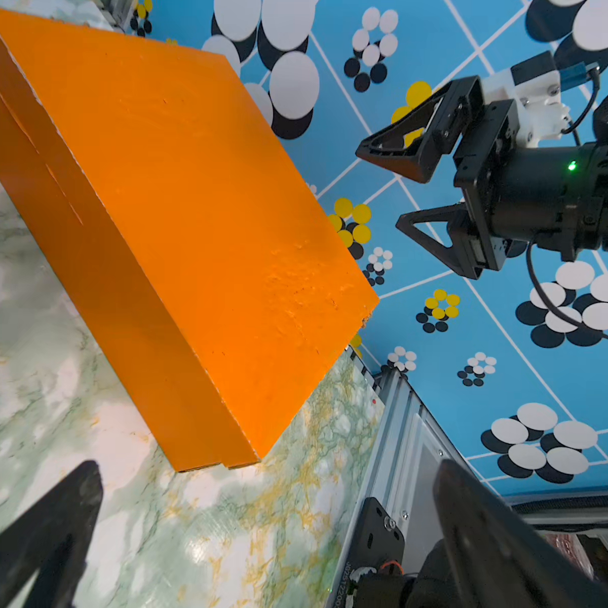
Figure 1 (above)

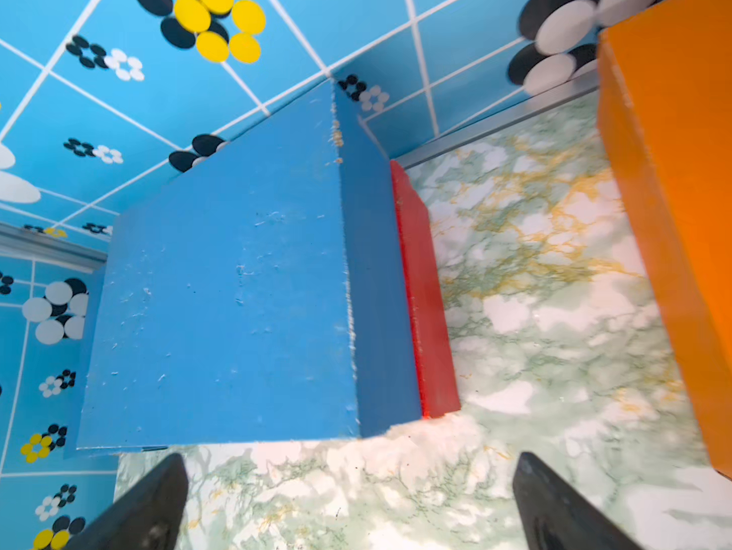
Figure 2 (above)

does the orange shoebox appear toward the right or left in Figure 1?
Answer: left
